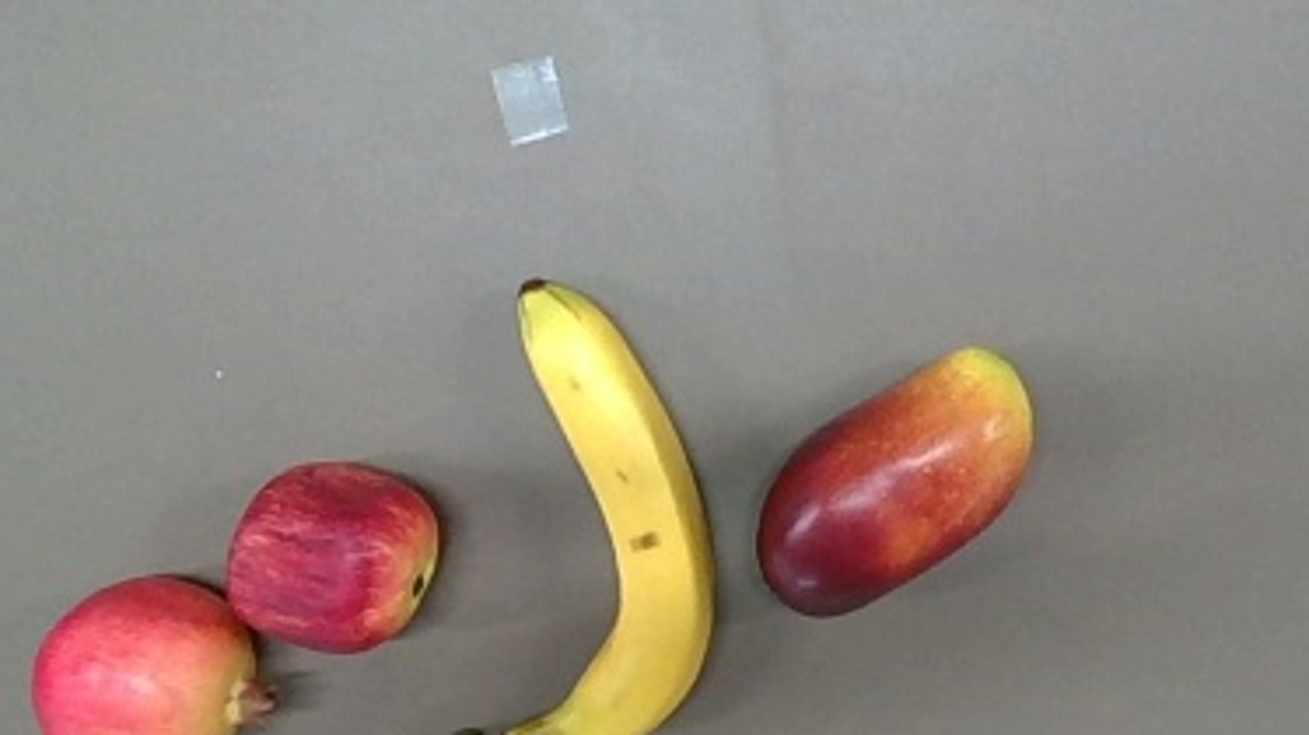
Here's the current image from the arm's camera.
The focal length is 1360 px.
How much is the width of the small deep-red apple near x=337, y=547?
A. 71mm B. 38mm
A. 71mm
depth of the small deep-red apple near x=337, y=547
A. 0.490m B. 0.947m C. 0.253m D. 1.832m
A. 0.490m
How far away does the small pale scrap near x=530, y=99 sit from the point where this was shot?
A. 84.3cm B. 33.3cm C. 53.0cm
C. 53.0cm
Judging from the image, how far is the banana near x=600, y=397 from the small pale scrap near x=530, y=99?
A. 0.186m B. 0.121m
B. 0.121m
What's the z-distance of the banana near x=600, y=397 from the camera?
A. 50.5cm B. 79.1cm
A. 50.5cm
